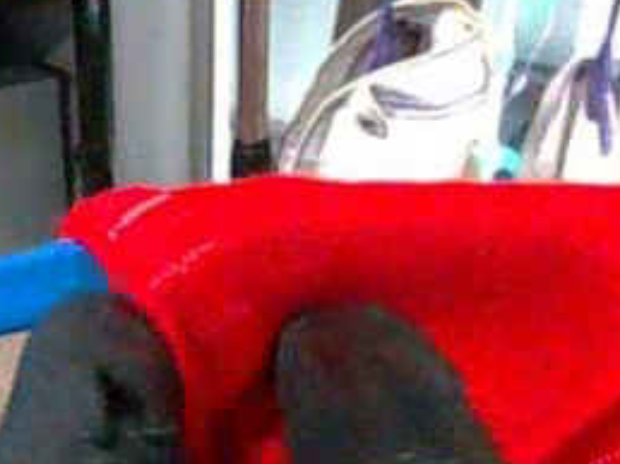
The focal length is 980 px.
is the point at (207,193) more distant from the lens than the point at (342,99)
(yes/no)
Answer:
no
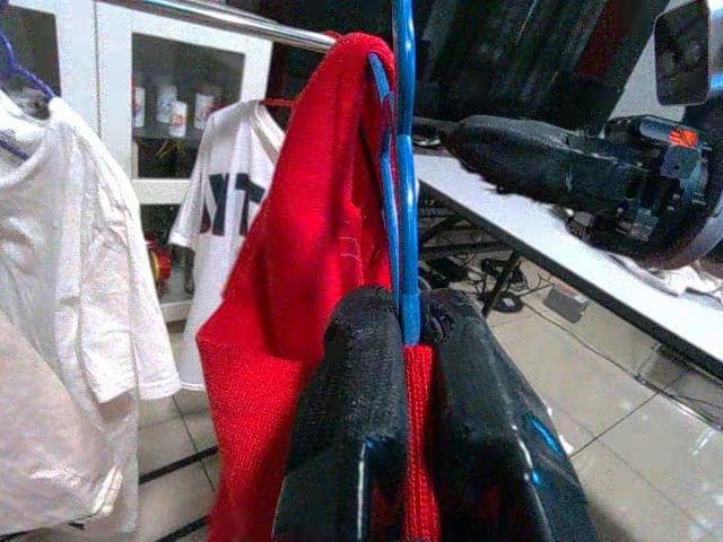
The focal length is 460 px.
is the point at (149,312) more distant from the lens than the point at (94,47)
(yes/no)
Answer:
no
